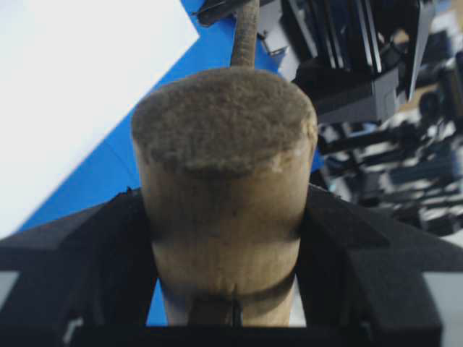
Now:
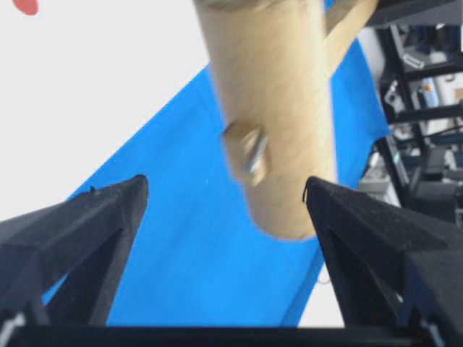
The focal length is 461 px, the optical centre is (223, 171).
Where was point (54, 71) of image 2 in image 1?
out of view
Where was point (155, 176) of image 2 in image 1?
hidden
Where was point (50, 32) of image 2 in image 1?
out of view
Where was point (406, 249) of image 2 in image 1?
on the gripper
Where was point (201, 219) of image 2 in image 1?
hidden
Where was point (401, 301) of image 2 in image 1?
on the gripper
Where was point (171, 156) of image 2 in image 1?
hidden
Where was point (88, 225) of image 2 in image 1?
on the gripper
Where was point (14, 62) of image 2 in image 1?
out of view
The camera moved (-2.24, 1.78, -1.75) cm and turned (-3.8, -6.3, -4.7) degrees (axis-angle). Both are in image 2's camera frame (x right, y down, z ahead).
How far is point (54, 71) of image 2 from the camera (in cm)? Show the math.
Match in image 1: out of view, so can't triangulate
Depth by eye: about 31.4 cm
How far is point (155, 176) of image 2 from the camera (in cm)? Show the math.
Match in image 1: hidden, so can't triangulate
Depth by eye: about 38.2 cm
